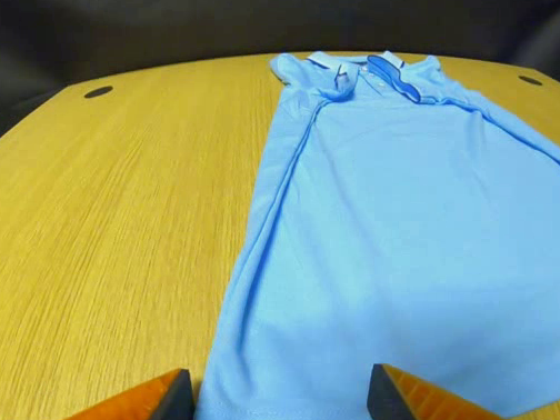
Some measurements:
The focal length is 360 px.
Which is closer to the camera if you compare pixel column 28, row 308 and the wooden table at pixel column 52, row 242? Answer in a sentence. Pixel column 28, row 308 is closer to the camera.
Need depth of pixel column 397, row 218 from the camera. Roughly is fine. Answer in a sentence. I'd say 9 inches.
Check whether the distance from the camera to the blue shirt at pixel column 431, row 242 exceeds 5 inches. yes
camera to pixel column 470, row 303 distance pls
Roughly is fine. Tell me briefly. About 6 inches.
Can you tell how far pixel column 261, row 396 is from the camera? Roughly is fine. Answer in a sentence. I'd say 5 inches.
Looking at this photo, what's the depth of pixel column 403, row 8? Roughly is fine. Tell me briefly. Estimated at 22 inches.
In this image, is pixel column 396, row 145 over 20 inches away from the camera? no
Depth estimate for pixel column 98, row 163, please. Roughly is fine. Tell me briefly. 12 inches.
